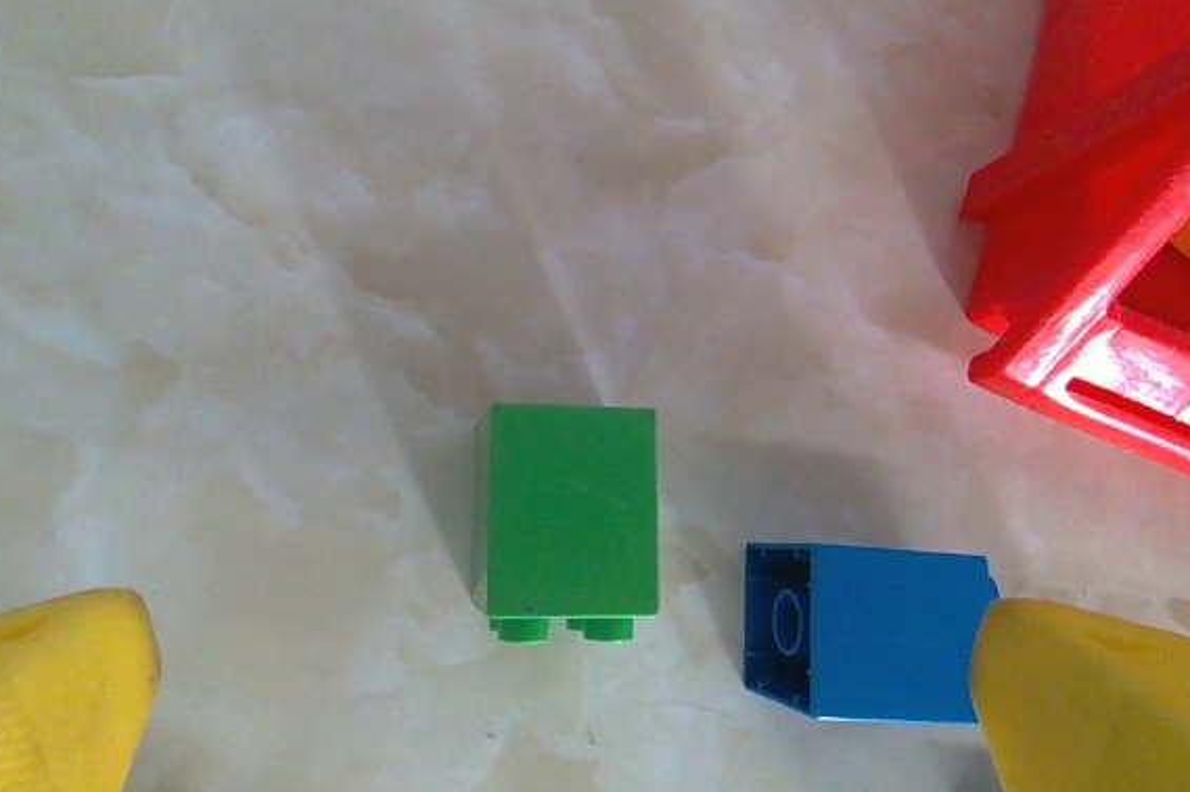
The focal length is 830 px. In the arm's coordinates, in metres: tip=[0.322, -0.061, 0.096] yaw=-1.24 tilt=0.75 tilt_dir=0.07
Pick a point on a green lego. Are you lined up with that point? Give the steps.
Green lego: pixel (567, 487)
Going straight down, the gripper lands at: (493, 609)
Offset right in the image ≈ 0.014 m
Offset up in the image ≈ 0.022 m
Image right, in the arm's axes = (cos(yaw), sin(yaw)) = (cos(-1.24), sin(-1.24)) = (0.325, -0.946)
Image up, in the arm's axes = (-sin(yaw), cos(yaw)) = (0.946, 0.325)
Move = offset right × image right + offset up × image up = 0.014 × (0.325, -0.946) + 0.022 × (0.946, 0.325) = (0.025, -0.006) m
Target = tip + move = (0.322, -0.061) + (0.025, -0.006) = (0.347, -0.067) m
Length of the move = √(0.025² + (-0.006)²) = 0.026 m
Lined up (within 0.02 m)? 0.026 ≥ 0.02, so no
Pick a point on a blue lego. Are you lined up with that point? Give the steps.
Blue lego: pixel (856, 632)
Going straight down, the gripper lands at: (493, 609)
Offset right in the image ≈ 0.069 m
Offset up in the image ≈ -0.005 m
Image right, in the arm's axes = (cos(yaw), sin(yaw)) = (cos(-1.24), sin(-1.24)) = (0.325, -0.946)
Image up, in the arm's axes = (-sin(yaw), cos(yaw)) = (0.946, 0.325)
Move = offset right × image right + offset up × image up = 0.069 × (0.325, -0.946) + (-0.005) × (0.946, 0.325) = (0.018, -0.067) m
Target = tip + move = (0.322, -0.061) + (0.018, -0.067) = (0.340, -0.128) m
Length of the move = √(0.018² + (-0.067)²) = 0.069 m
Lined up (within 0.02 m)? 0.069 ≥ 0.02, so no
